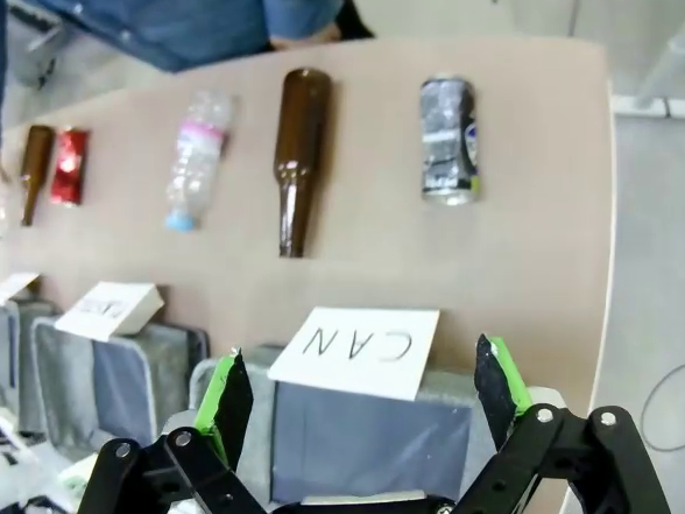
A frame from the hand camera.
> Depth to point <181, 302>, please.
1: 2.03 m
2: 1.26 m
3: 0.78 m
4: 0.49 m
4: 0.49 m
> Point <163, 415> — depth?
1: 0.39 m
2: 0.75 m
1: 0.39 m
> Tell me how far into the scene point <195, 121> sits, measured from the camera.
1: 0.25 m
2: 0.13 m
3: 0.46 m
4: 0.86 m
3: 0.46 m
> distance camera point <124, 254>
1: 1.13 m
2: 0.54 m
2: 0.54 m
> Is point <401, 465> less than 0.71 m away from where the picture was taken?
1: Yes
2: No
1: Yes
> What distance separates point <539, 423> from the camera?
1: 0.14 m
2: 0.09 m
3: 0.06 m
2: 0.09 m
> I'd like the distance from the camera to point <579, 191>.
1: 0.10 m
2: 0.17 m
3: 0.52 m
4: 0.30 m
4: 0.30 m
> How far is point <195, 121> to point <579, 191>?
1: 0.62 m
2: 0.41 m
2: 0.41 m
